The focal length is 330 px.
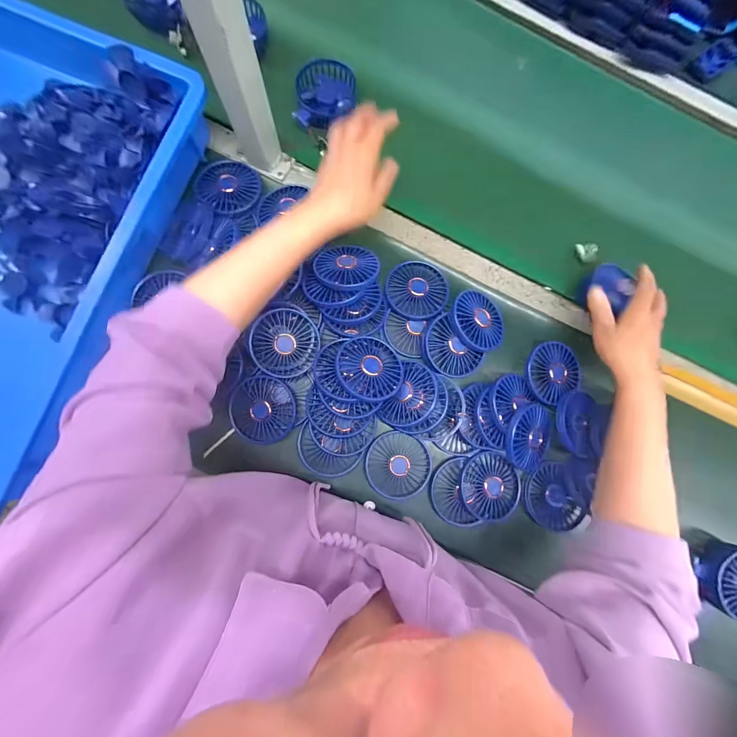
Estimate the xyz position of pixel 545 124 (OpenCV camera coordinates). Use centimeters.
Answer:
(30.6, -42.2, 57.4)

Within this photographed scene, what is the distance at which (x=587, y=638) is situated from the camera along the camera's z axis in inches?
9.67

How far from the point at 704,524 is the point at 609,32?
0.821m

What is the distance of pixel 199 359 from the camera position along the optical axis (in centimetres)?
30.5

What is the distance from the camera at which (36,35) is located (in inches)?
16.75

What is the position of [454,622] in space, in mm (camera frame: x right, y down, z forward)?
(52, 153, 200)

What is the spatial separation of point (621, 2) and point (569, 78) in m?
0.112

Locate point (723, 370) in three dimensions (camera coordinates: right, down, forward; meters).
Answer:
(0.584, 0.003, 0.546)

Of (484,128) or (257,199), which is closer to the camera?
(257,199)

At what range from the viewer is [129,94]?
42.7cm

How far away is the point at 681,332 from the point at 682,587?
1.544ft

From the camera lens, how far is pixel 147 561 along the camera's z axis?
182mm

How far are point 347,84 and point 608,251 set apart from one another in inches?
20.86

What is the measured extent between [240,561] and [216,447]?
24.6cm

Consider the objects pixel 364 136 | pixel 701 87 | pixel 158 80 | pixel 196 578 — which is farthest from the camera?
pixel 701 87

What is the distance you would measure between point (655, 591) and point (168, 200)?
67.2cm

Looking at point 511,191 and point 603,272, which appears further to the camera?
point 511,191

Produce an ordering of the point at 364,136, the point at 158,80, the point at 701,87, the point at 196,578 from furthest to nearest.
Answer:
1. the point at 701,87
2. the point at 158,80
3. the point at 364,136
4. the point at 196,578

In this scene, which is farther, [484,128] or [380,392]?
[484,128]

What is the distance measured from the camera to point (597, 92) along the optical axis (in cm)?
52.1

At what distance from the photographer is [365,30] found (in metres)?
0.577

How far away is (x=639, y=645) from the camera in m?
0.245

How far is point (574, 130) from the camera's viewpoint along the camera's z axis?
559mm
